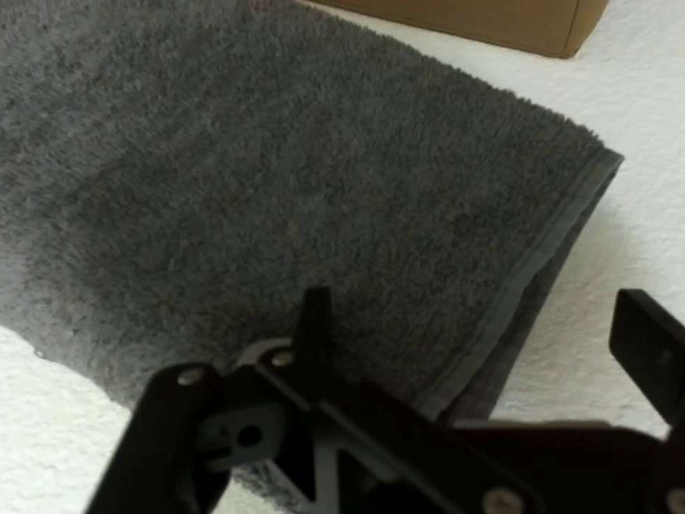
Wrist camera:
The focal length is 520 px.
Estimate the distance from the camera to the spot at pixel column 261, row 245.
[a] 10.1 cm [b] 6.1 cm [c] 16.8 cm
[c]
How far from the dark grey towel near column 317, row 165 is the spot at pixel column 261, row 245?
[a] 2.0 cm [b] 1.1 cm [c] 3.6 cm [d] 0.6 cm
[c]
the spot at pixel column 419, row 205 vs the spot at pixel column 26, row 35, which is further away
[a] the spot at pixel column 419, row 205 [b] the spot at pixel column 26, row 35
[b]
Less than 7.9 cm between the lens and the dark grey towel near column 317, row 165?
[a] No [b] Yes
[a]
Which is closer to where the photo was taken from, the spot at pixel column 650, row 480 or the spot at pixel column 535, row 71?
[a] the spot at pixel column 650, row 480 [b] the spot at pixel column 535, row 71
[a]
